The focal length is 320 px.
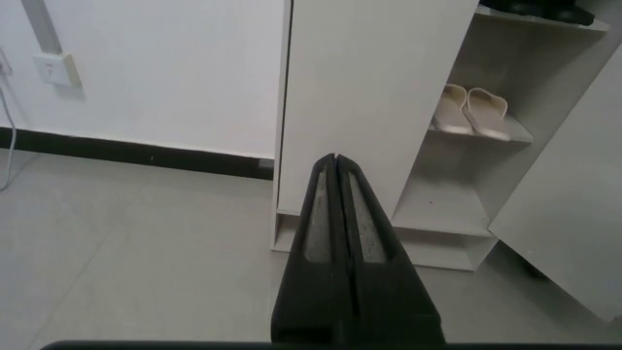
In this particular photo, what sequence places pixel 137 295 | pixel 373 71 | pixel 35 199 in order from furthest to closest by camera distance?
pixel 35 199 > pixel 137 295 > pixel 373 71

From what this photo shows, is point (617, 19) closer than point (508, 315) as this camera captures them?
Yes

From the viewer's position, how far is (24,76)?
0.743 metres

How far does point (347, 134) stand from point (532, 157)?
352 millimetres

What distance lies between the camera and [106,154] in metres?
0.855

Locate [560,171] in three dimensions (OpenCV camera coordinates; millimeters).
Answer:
(416, -12, 515)

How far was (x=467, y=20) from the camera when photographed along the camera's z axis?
0.394 m

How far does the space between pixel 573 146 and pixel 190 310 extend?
0.718 m

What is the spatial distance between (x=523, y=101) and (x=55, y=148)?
1133 mm

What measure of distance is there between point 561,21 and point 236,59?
572 mm

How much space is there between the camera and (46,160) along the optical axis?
0.853 meters

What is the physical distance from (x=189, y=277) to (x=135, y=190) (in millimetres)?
306

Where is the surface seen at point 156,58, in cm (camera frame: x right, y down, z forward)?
(-33.5, -26.6, 70.1)

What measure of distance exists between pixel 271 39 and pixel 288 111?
27.7 centimetres

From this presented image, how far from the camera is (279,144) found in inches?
20.06

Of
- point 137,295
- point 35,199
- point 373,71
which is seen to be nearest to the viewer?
point 373,71

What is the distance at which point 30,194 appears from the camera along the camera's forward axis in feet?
2.519

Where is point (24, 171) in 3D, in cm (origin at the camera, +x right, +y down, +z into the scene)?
(-73.8, -1.8, 82.1)

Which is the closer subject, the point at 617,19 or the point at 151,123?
the point at 617,19

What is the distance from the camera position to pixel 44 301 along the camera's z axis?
584 mm

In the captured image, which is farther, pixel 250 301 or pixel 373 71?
pixel 250 301

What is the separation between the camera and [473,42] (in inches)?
25.63

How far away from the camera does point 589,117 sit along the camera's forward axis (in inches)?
18.23
